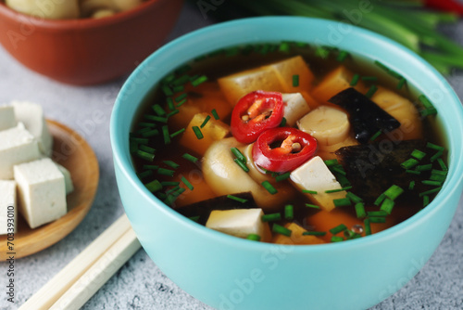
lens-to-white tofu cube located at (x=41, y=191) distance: 34.1 cm
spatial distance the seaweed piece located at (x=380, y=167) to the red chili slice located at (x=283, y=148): 3.8 cm
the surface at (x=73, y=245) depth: 35.5 cm
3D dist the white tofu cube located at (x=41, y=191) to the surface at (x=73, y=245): 2.9 cm
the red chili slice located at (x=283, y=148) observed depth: 31.6 cm
